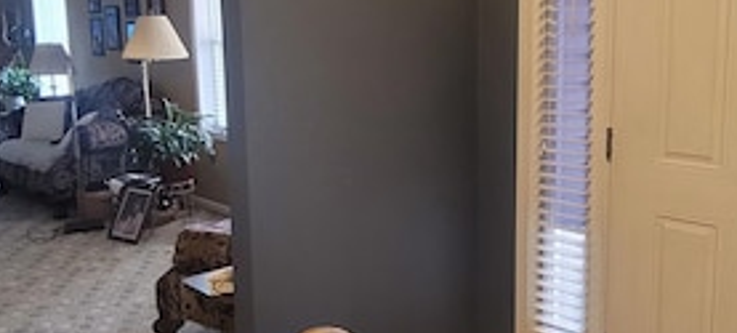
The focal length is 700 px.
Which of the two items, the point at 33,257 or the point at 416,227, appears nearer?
the point at 416,227

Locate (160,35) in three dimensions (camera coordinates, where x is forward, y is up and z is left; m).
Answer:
(4.73, 0.86, 1.32)

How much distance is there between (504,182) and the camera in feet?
8.12

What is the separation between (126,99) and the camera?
5904 mm

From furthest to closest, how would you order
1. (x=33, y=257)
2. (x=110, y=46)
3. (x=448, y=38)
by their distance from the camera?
(x=110, y=46) → (x=33, y=257) → (x=448, y=38)

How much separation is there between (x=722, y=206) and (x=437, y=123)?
3.14ft

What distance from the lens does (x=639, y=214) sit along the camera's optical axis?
2.06m

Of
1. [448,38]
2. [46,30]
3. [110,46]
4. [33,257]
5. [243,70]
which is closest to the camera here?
[243,70]

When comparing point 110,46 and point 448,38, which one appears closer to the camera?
point 448,38

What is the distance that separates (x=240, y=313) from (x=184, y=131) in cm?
305

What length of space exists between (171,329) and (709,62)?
2.19 meters

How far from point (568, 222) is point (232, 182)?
1.09m

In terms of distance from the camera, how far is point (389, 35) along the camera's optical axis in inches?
86.7

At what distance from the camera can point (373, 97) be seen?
220 cm

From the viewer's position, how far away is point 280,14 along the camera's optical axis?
1.95 m

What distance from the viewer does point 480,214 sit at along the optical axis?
102 inches

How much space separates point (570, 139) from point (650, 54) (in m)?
0.41

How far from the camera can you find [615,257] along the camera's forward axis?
2156mm

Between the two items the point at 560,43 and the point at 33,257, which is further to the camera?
the point at 33,257

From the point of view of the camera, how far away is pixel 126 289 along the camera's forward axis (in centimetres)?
388

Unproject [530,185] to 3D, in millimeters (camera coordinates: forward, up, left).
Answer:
(2357, -62, -572)

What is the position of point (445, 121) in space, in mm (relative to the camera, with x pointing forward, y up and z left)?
(2410, 161, -281)

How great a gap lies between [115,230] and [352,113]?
3.20 metres
